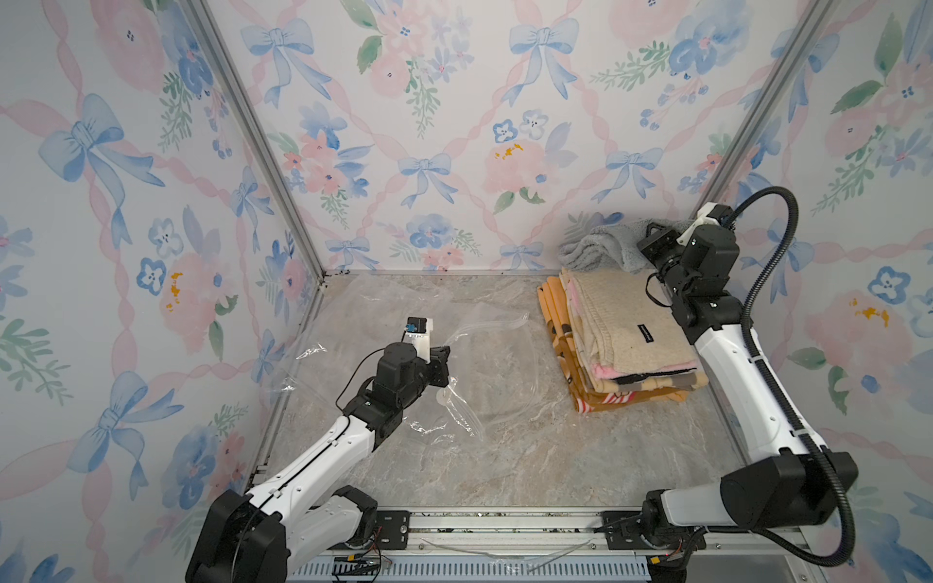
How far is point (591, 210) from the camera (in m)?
1.079
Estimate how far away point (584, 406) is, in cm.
90.9
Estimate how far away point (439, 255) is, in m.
1.224
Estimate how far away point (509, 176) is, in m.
1.009
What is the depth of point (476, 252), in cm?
122.0
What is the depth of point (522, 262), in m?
1.252
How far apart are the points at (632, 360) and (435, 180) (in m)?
0.699
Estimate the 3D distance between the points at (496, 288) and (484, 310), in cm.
10.1
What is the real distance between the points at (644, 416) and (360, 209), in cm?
97.4
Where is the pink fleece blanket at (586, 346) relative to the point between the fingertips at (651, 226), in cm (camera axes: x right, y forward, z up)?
-9.1, 13.6, -25.8
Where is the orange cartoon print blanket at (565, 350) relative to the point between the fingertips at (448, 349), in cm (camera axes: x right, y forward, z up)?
31.2, 18.3, -2.4
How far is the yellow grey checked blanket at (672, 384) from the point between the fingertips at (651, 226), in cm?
39.3
